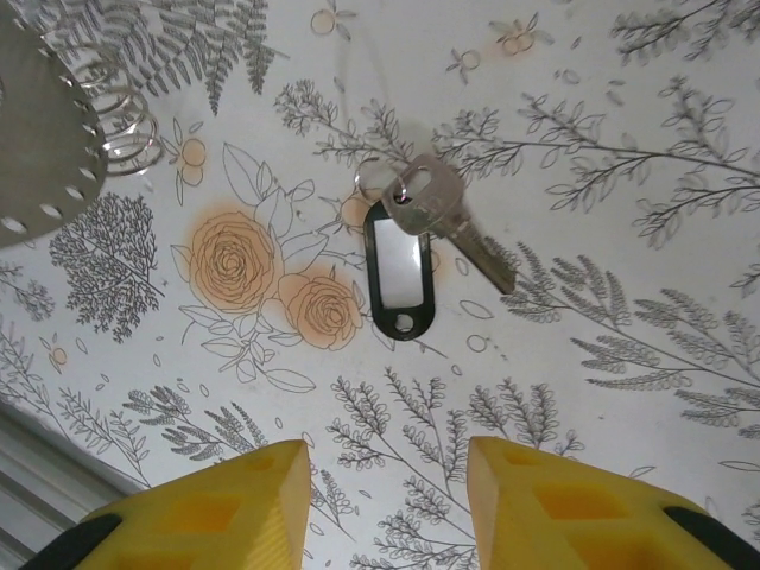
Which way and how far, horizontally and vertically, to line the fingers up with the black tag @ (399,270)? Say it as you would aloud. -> Zero centimetres right, then one centimetre up.
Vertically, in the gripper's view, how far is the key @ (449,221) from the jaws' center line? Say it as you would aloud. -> Three centimetres up.
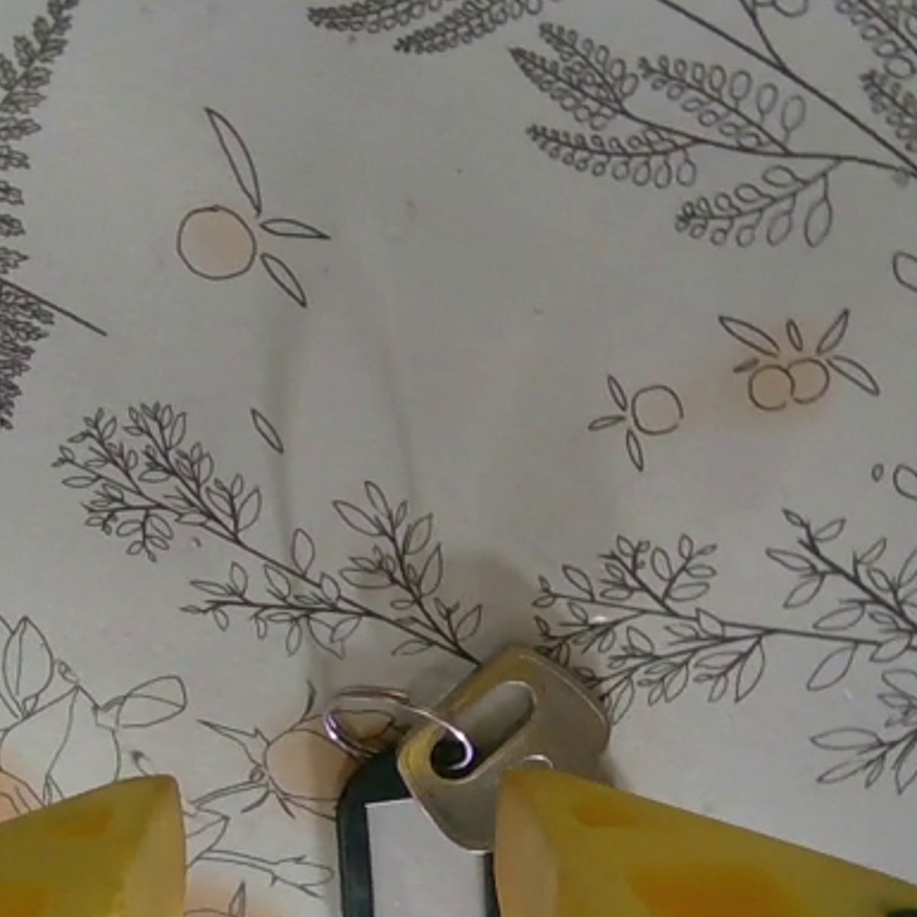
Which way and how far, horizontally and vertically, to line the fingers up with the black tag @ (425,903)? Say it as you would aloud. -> One centimetre right, then three centimetres down.
